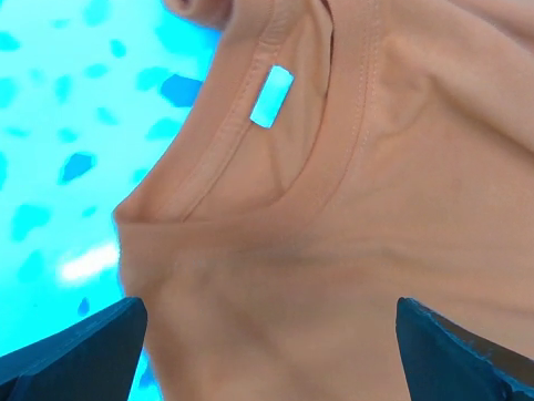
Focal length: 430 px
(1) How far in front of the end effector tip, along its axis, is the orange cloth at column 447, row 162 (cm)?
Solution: 8.7 cm
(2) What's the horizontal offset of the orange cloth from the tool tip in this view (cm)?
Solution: right: 8.5 cm
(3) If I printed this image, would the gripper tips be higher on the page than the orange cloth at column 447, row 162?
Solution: no
